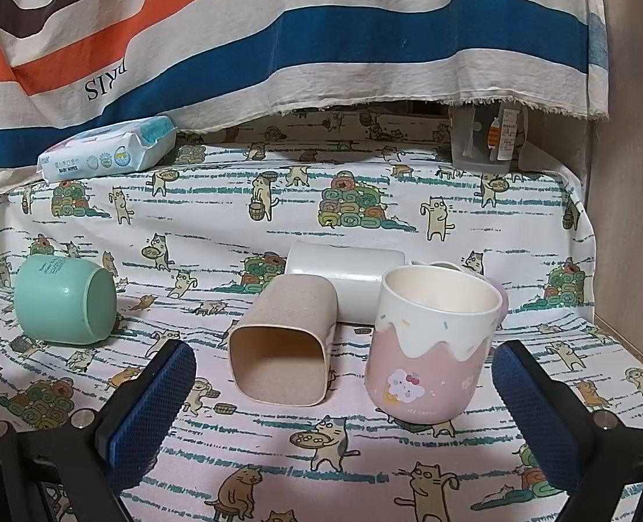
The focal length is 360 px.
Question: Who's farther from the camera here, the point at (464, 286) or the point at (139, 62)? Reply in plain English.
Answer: Ranking the point at (464, 286) and the point at (139, 62) by depth, the farther comes out as the point at (139, 62).

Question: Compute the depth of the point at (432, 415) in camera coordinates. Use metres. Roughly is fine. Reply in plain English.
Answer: From where the picture was taken, the point at (432, 415) is about 0.21 metres away.

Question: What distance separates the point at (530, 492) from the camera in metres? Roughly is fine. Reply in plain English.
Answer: In camera coordinates, the point at (530, 492) has a depth of 0.16 metres.

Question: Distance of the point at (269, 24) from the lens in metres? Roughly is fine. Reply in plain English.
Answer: The depth of the point at (269, 24) is 0.34 metres.

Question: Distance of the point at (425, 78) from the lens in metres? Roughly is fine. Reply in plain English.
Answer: The point at (425, 78) appears at a camera distance of 0.36 metres.

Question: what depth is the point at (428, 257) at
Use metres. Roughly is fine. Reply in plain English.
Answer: The camera is separated from the point at (428, 257) by 0.41 metres.

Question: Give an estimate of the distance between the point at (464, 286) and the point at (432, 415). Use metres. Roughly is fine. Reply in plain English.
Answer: The segment joining the point at (464, 286) and the point at (432, 415) has a length of 0.10 metres.

